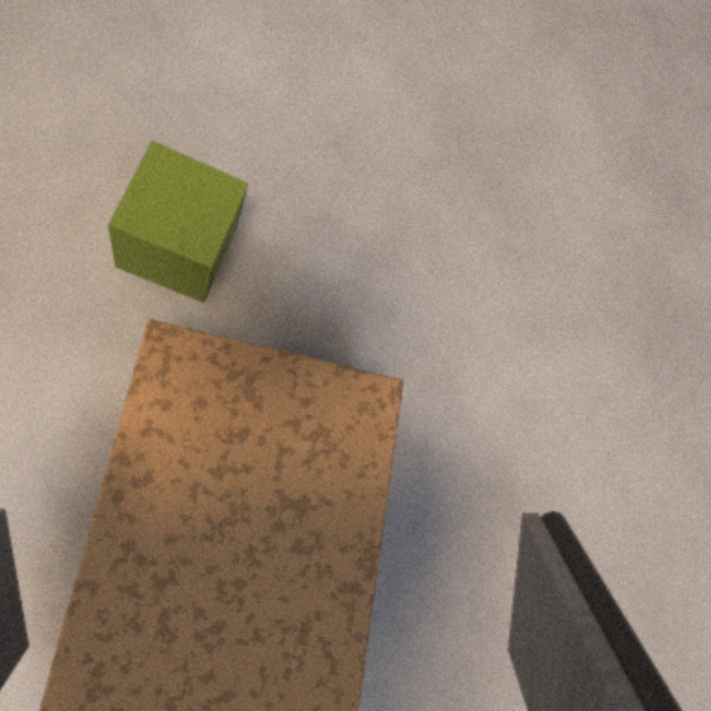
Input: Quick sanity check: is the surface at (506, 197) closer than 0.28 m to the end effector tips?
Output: Yep
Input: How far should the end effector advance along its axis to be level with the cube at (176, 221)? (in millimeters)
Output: 104 mm
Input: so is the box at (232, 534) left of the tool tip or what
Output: Yep
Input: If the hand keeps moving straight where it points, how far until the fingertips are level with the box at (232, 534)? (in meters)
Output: 0.057 m
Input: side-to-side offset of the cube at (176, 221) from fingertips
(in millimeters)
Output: 36 mm to the left
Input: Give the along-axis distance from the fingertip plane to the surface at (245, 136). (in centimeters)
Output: 15.9 cm
